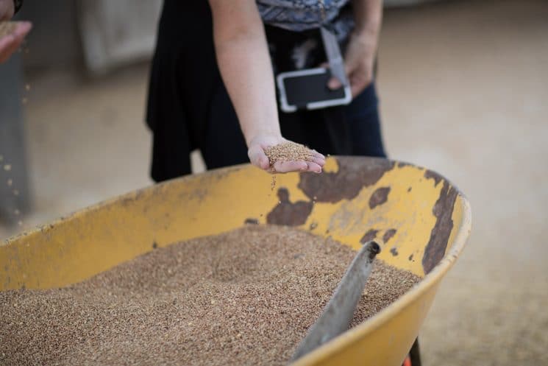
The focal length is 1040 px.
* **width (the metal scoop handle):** 0.04 m
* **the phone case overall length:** 0.14 m
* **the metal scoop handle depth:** 1.48 m
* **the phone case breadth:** 0.08 m
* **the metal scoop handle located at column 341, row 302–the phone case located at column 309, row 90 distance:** 0.65 m
